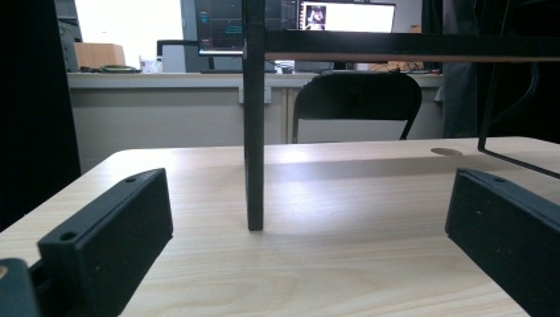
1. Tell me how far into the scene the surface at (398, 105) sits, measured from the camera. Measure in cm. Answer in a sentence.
The surface at (398, 105) sits about 95.9 centimeters away.
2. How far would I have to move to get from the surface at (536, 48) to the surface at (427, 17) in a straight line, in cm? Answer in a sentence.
My estimate is 199.7 centimeters.
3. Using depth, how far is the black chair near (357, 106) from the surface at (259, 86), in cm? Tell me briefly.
About 74.2 centimeters apart.
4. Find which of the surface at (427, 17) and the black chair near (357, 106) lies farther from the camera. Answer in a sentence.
The surface at (427, 17) sits farther back.
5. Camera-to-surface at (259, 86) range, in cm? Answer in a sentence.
It's 25.7 centimeters away.
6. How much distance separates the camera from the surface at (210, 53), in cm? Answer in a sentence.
I'd say 172.2 centimeters.
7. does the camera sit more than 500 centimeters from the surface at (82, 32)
No.
